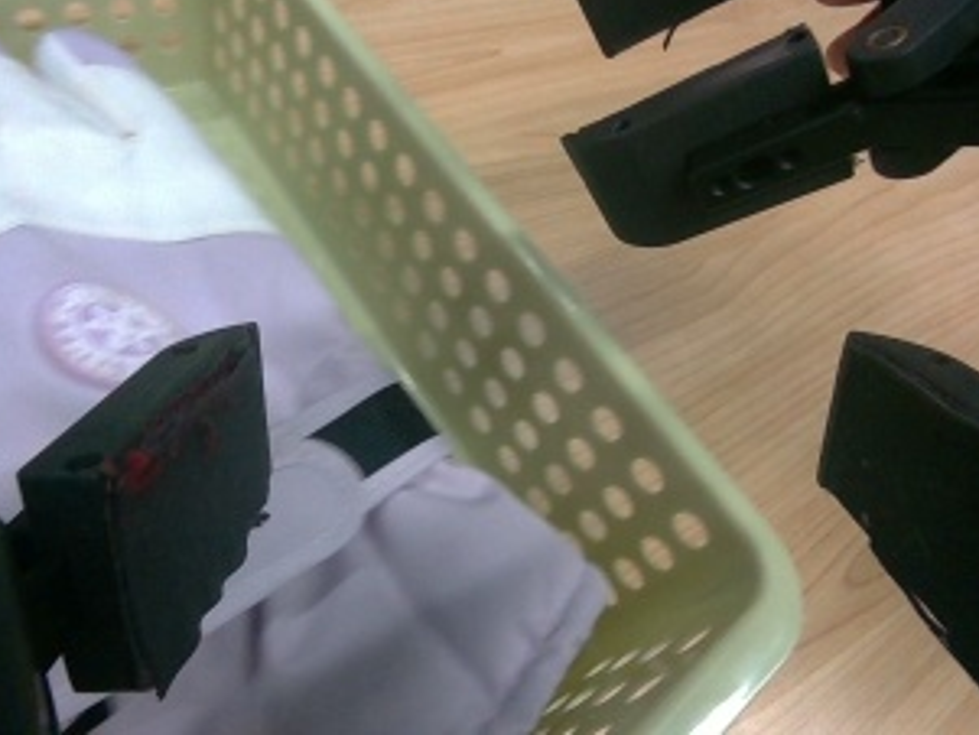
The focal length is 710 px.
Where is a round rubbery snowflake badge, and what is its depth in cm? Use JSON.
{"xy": [105, 330], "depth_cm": 14.7}
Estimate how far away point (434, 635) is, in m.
0.15
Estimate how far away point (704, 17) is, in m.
0.43
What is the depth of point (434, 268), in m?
0.20
